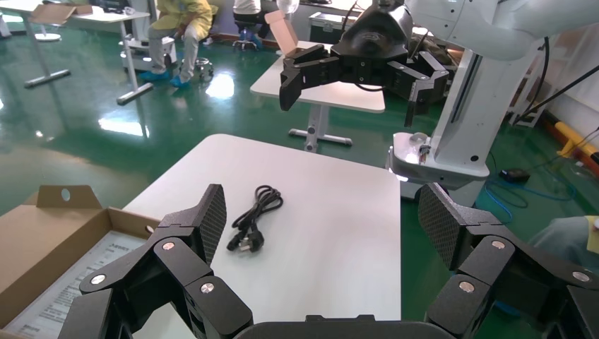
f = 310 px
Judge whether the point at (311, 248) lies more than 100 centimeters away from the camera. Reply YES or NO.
NO
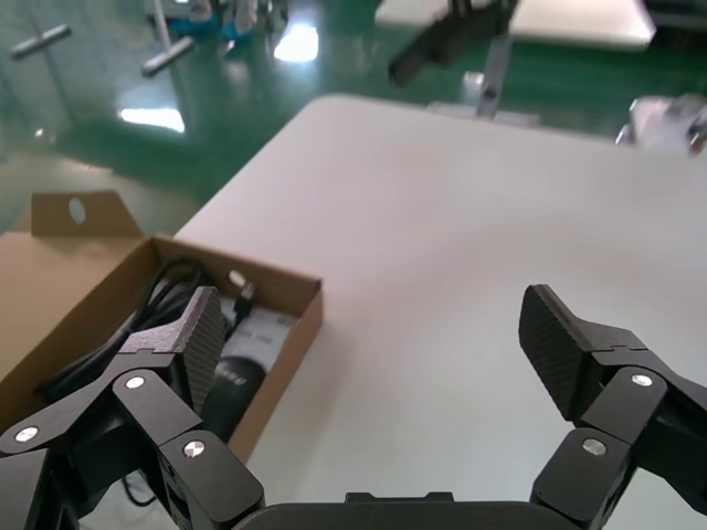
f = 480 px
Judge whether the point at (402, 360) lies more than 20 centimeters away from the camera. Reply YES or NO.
YES
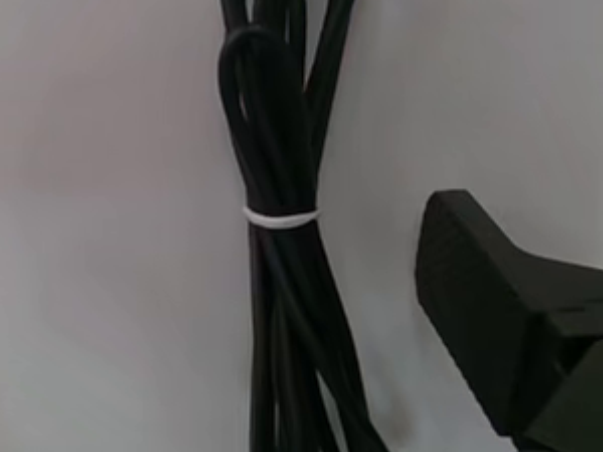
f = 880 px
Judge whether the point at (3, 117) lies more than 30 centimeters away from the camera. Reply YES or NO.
NO
